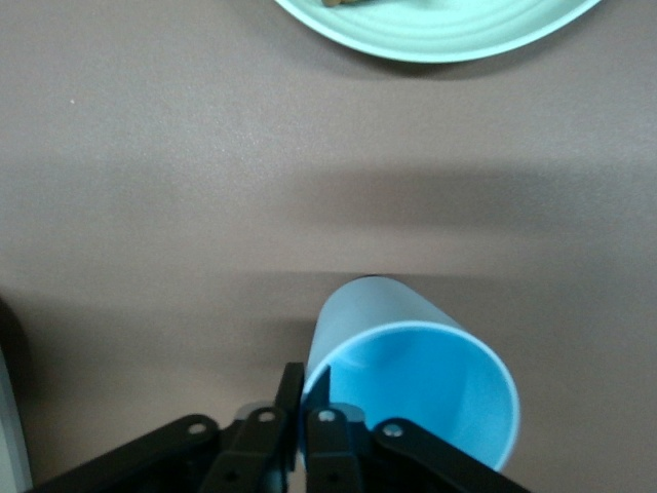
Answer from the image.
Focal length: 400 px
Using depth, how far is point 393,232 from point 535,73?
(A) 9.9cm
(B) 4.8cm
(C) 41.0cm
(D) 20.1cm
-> A
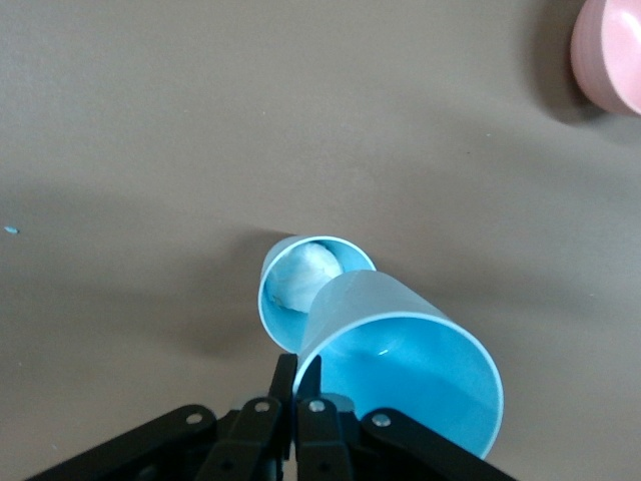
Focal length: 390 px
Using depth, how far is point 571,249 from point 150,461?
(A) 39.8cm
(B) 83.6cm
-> A
